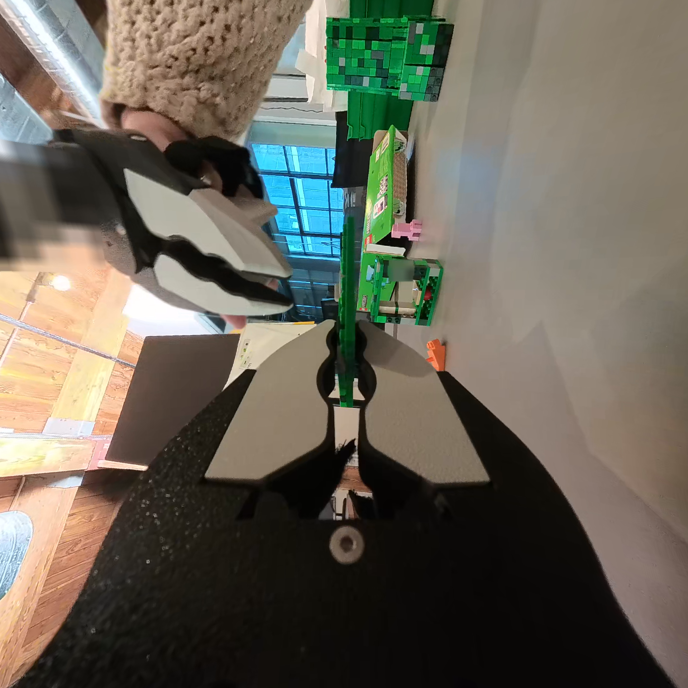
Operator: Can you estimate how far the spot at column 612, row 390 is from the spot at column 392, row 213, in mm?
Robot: 427 mm
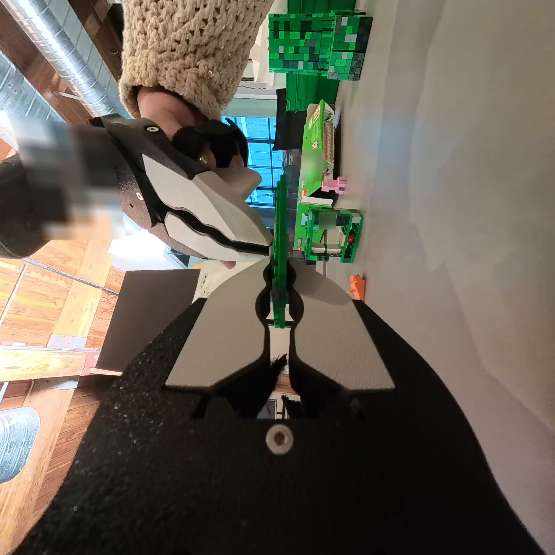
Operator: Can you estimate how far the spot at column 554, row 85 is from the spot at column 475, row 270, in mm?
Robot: 68 mm
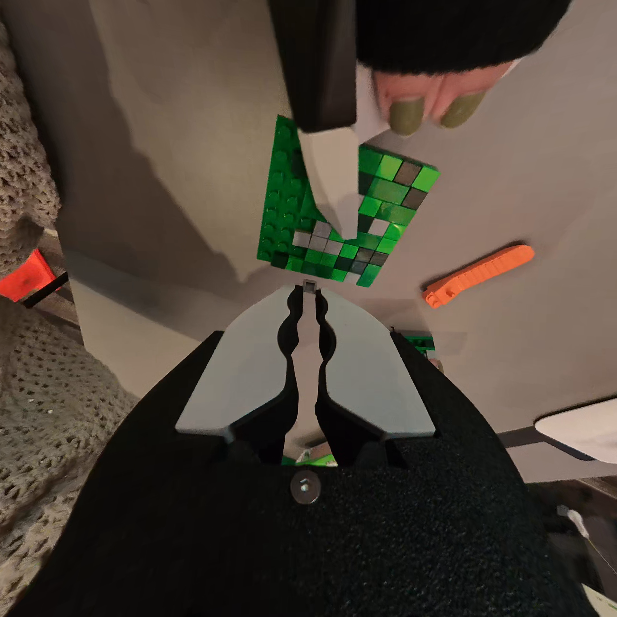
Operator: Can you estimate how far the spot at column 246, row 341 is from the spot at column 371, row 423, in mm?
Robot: 48 mm
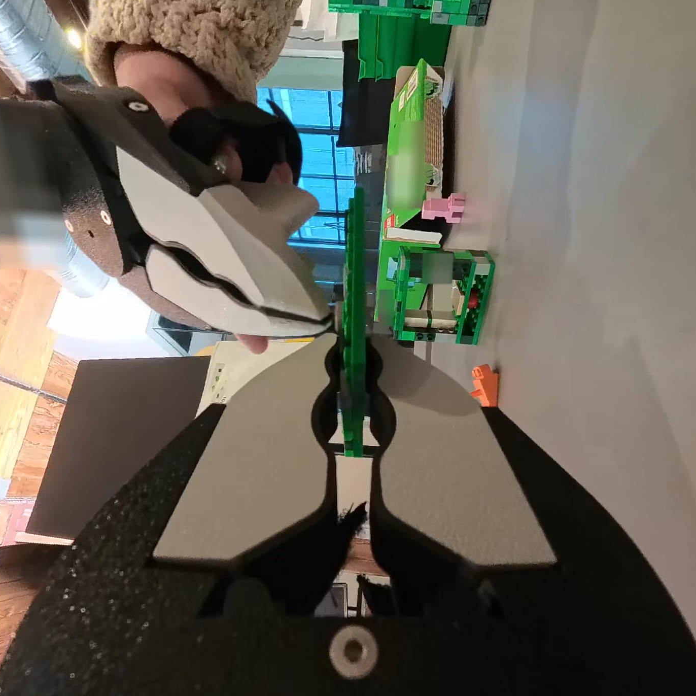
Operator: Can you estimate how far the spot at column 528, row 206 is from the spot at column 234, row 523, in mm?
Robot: 233 mm
